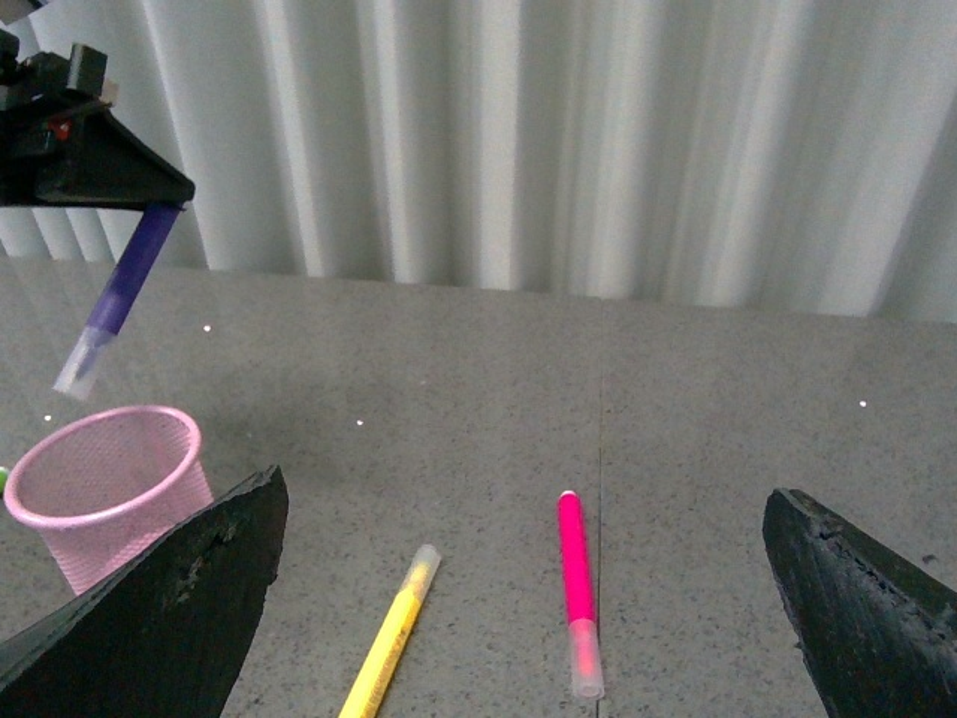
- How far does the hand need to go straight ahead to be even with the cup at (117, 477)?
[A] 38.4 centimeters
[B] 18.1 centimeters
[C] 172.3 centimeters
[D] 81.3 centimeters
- [B] 18.1 centimeters
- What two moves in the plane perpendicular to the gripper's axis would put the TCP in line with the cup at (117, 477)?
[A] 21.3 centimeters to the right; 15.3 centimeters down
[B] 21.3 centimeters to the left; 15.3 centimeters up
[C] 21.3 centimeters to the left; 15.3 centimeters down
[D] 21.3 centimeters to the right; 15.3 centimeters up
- [C] 21.3 centimeters to the left; 15.3 centimeters down
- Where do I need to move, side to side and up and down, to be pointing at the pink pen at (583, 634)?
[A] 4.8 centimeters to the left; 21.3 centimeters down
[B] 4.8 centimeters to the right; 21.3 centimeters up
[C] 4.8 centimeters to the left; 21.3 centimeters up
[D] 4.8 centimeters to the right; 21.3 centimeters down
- [D] 4.8 centimeters to the right; 21.3 centimeters down
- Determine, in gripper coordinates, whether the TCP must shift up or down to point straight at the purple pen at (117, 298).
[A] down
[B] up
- [A] down
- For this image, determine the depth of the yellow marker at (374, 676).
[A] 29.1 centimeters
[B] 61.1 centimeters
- [A] 29.1 centimeters
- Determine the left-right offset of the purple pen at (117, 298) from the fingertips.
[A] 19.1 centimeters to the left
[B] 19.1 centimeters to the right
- [A] 19.1 centimeters to the left
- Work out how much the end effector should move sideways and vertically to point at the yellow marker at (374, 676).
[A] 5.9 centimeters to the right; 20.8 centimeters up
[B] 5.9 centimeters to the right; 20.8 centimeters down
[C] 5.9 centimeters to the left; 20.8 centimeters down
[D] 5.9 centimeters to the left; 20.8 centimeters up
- [C] 5.9 centimeters to the left; 20.8 centimeters down
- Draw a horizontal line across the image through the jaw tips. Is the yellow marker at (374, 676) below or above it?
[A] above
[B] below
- [B] below
